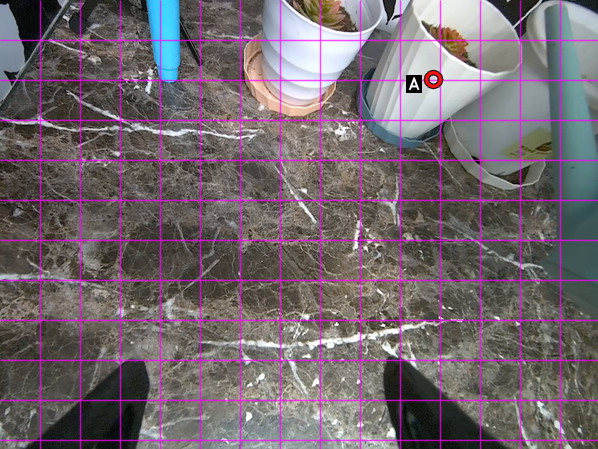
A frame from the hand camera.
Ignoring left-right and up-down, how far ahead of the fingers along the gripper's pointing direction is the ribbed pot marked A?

That'd be 25.5 cm.

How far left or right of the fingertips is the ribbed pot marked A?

Roughly 18.4 cm to the right for the ribbed pot marked A.

